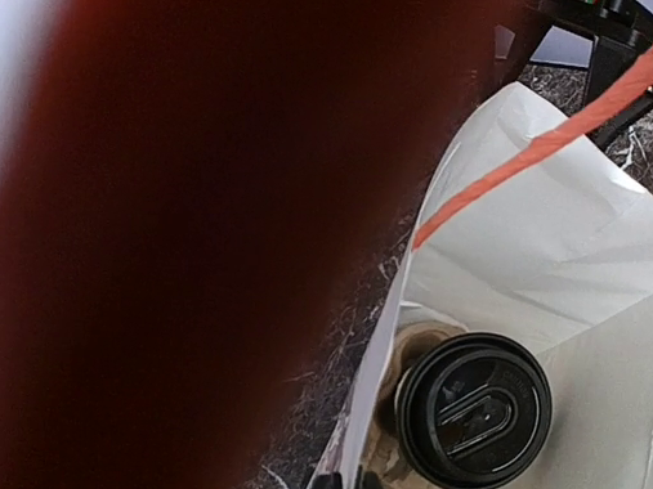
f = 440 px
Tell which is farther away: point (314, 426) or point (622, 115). point (314, 426)
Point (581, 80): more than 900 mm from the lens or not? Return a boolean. false
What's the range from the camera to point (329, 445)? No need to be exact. ~368 mm
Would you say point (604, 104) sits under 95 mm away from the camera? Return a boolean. false
